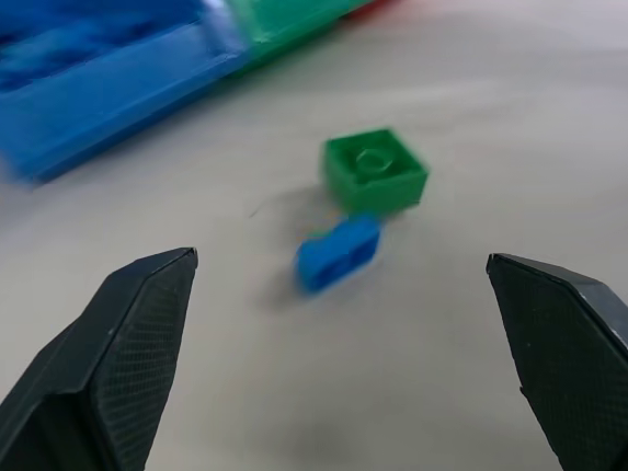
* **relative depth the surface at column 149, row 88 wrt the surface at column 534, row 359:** 10.7 cm
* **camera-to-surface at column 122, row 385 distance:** 6.3 cm
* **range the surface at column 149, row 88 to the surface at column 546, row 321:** 17.9 cm
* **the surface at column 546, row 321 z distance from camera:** 7.8 cm
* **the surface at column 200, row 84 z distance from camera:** 20.6 cm
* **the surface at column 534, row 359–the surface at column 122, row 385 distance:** 7.3 cm
